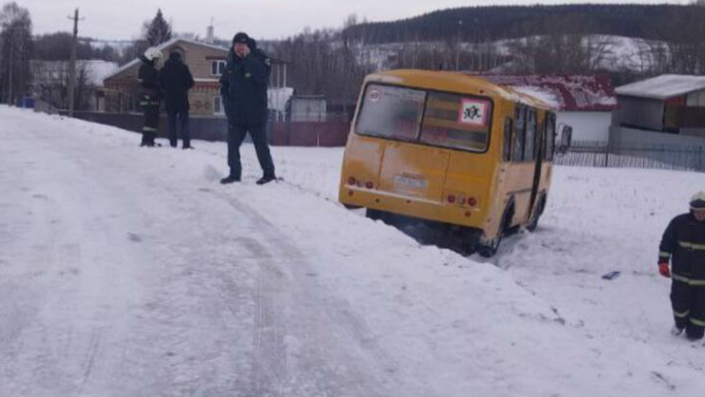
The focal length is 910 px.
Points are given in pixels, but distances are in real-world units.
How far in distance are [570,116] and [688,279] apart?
6045cm

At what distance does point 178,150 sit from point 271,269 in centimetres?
942

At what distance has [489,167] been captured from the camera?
14634 mm

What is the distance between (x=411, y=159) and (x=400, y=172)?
27 centimetres

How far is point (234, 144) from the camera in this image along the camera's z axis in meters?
12.4

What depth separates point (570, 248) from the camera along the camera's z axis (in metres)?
18.8

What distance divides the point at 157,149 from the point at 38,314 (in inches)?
420

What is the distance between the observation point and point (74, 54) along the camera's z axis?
2682 inches

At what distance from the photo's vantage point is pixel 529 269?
54.2ft

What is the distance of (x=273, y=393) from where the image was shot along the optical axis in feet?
16.3

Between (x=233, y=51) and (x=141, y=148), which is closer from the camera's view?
(x=233, y=51)

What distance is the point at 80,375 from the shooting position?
197 inches

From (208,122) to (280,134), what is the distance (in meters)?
4.50

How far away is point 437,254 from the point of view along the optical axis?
835 centimetres

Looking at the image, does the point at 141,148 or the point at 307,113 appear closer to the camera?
the point at 141,148

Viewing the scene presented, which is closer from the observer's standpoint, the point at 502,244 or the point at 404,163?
the point at 404,163

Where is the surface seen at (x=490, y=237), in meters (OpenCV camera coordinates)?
(2.22, 0.63, 14.99)

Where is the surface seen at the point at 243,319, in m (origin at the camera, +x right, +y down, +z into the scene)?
(-0.74, 0.83, 6.18)

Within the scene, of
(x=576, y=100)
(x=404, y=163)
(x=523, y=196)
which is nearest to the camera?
(x=404, y=163)

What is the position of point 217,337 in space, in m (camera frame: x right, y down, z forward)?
(-0.86, 0.89, 5.80)

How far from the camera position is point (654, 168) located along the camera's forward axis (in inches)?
2110

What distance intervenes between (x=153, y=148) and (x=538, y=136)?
7.91 metres

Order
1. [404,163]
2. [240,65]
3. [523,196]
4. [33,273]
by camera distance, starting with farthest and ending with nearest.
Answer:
[523,196] → [404,163] → [240,65] → [33,273]
